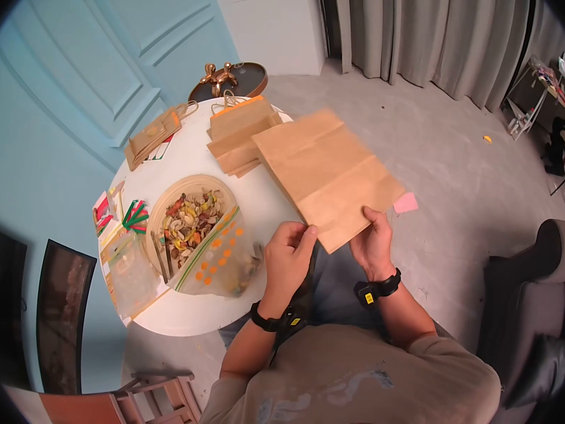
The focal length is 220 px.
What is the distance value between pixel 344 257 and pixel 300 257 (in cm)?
23.9

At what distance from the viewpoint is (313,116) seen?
0.44 m

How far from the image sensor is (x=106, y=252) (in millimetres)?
610

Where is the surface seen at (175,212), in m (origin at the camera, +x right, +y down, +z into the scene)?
(-0.274, 0.002, 0.506)

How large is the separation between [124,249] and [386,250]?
73.8 cm

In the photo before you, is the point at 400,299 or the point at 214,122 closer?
the point at 400,299

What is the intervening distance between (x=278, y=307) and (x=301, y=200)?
0.20 meters

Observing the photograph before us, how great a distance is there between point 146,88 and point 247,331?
3.921 feet

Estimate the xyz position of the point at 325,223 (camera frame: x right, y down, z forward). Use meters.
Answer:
(0.076, 0.021, 0.381)

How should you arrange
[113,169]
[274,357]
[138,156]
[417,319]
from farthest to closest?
[113,169] > [138,156] > [274,357] > [417,319]

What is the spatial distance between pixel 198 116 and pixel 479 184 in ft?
5.91

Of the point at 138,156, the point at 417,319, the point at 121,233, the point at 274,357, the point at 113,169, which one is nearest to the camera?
the point at 417,319

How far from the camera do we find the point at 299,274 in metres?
0.35

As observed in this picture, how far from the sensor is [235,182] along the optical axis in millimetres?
601

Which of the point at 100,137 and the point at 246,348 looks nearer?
the point at 246,348

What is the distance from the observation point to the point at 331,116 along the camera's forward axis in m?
0.45

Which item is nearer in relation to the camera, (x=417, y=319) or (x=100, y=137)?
(x=417, y=319)

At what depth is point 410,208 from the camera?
1034mm

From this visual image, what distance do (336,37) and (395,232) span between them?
69.88 inches

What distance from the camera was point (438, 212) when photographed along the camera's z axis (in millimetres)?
1002

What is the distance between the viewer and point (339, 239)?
0.38 m

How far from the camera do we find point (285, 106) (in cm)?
160.9

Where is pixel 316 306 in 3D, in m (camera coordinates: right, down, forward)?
(0.102, 0.282, 0.599)
